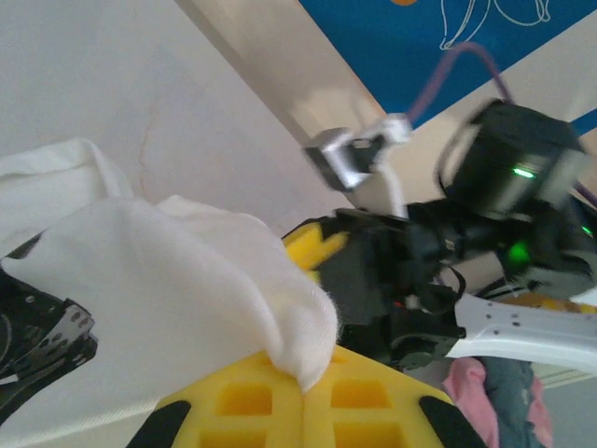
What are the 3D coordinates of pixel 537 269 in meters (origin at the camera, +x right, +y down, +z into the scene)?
(0.172, 0.033, 0.261)

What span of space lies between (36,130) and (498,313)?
50.1 centimetres

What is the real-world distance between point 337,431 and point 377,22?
1.955 feet

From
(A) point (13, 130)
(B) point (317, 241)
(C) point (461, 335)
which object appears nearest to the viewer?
(B) point (317, 241)

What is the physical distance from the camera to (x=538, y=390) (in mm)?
737

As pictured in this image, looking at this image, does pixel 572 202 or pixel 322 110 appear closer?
pixel 572 202

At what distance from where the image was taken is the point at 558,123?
9.59 inches

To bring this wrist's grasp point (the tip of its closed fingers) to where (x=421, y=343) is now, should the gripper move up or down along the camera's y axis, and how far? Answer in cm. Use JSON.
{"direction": "down", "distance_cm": 9.5}

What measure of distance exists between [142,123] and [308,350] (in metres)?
0.409

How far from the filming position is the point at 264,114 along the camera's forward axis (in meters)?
0.588

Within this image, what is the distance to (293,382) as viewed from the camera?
70mm

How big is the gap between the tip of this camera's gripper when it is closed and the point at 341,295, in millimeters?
138

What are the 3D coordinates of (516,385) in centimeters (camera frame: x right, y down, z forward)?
(38.5, 28.6, 64.3)

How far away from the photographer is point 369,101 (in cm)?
61.2

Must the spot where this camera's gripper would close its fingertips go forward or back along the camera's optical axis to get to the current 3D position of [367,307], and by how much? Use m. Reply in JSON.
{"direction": "forward", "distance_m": 0.144}

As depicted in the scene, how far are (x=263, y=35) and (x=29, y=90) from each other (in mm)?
377

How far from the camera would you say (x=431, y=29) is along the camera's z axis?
0.524m

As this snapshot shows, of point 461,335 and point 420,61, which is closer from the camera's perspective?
point 461,335

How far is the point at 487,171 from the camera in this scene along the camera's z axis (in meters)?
0.241

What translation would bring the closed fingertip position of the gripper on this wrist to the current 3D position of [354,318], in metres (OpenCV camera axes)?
(0.034, 0.026, 0.141)

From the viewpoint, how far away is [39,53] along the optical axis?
0.363 m

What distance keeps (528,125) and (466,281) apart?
584 millimetres

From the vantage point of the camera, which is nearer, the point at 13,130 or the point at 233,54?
the point at 13,130

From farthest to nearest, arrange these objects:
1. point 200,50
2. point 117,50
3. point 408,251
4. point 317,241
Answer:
point 200,50 → point 117,50 → point 317,241 → point 408,251

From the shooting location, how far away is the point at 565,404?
1527mm

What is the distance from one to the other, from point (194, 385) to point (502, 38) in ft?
1.973

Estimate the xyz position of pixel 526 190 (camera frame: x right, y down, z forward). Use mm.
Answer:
(149, -21, 238)
